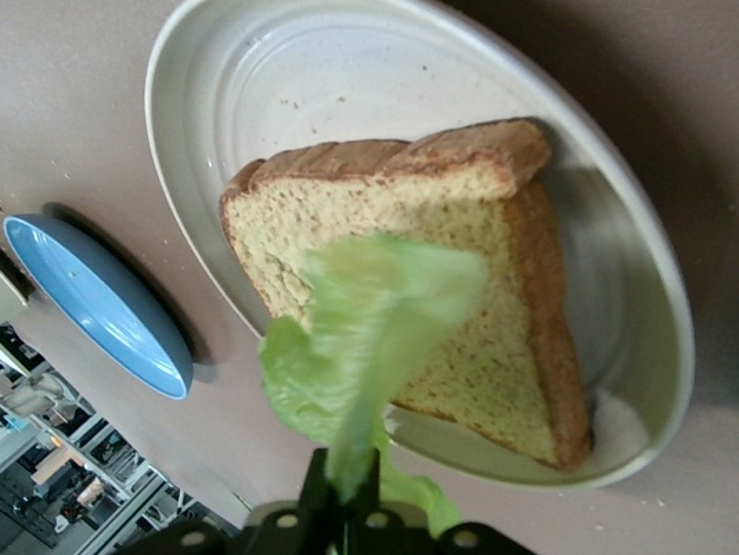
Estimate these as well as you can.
* **leaf position in the image:** (367, 313)
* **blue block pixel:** blue block not found
* **the plate located at (283, 65) to pixel (537, 56) dist:** 7 centimetres
* **measured depth of the slice located at (491, 334):** 16 centimetres
* **line length pixel (291, 348) to pixel (223, 86):** 9 centimetres
